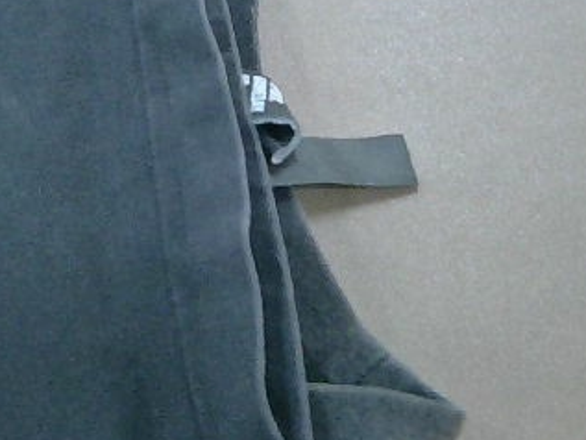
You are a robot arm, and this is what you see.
- How far is it from point x=215, y=379 over to point x=13, y=435, in cm?
= 4.3
- Compute the depth of point x=187, y=163 in camera coordinates. Report lengths in cm.
= 20.1
- What's the 3D distance point x=551, y=285 to point x=572, y=91, in cm?
= 5.6
- Distance of point x=551, y=285 from the lens, in cm?
= 19.7
- Point x=215, y=379 is how far from the camera, in cm?
= 17.5
